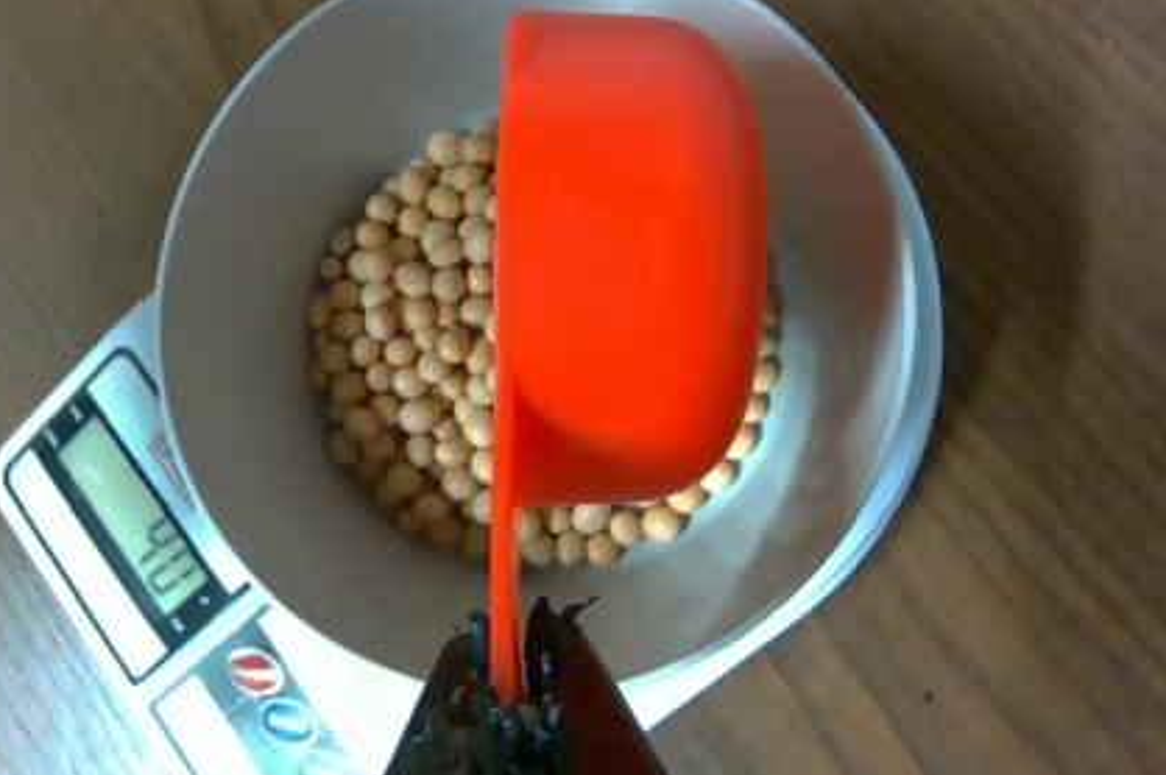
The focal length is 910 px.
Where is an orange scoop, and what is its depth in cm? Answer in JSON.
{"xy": [626, 246], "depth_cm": 9.4}
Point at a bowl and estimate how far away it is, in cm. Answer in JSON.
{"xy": [235, 190], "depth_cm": 15.5}
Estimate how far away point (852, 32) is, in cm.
20.8
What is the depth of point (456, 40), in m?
0.155
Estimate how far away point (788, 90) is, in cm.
13.4
